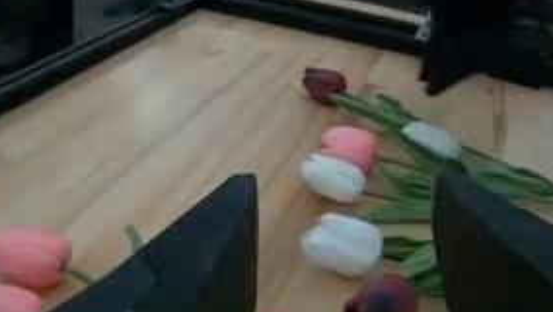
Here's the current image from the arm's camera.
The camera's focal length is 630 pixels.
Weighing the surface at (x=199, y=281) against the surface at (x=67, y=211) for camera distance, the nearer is the surface at (x=199, y=281).
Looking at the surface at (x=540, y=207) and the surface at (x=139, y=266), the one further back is the surface at (x=540, y=207).
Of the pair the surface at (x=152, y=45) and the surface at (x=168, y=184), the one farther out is the surface at (x=152, y=45).
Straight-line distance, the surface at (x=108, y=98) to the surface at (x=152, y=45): 0.140 m.
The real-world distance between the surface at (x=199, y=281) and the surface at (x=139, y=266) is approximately 0.008 m.
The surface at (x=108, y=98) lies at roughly 0.573 m from the camera.
